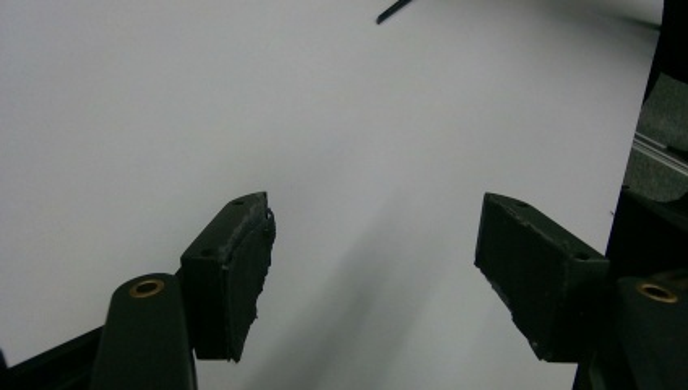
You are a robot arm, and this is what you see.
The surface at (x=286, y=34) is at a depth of 26.2 cm.
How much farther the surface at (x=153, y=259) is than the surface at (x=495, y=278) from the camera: 7.4 cm.
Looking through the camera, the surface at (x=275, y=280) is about 16.8 cm away.
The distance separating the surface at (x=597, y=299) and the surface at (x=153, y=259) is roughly 17.1 cm.
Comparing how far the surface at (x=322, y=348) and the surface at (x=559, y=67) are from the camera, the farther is the surface at (x=559, y=67).
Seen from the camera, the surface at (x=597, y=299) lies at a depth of 6.8 cm.
